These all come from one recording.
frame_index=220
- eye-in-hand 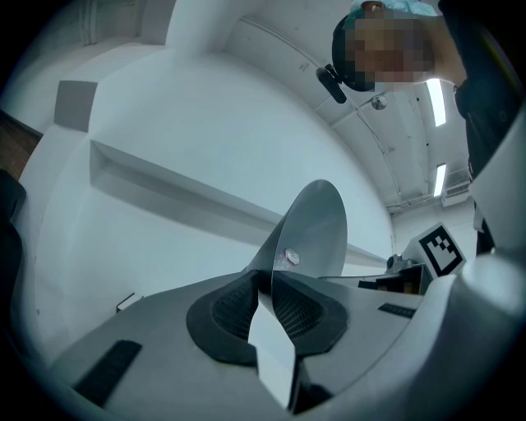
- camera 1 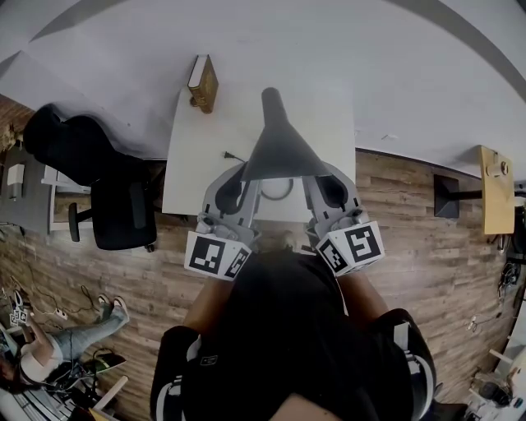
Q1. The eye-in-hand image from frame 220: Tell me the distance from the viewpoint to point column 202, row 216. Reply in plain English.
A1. Around 21.7 inches.

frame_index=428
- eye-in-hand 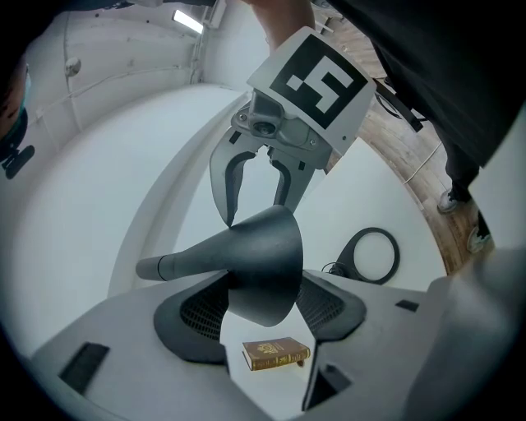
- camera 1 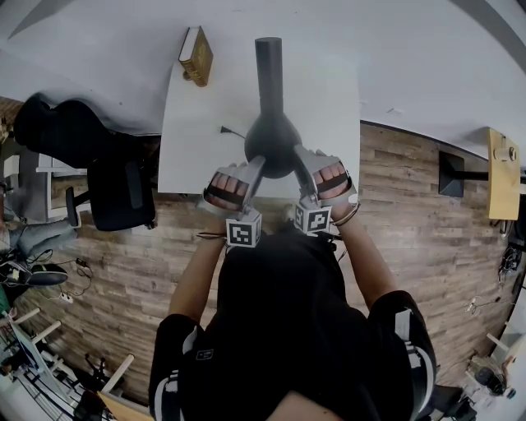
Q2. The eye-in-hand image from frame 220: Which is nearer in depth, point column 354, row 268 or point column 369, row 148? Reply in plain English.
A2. Point column 354, row 268 is nearer.

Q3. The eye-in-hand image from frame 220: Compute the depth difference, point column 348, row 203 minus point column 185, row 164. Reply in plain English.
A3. Close to 26.3 inches.

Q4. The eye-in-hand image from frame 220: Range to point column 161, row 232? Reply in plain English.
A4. It's about 17.3 inches away.

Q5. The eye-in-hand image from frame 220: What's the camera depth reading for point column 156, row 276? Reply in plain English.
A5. That's 15.1 inches.

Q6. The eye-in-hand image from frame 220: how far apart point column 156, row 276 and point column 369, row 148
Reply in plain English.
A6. Approximately 110.0 inches.

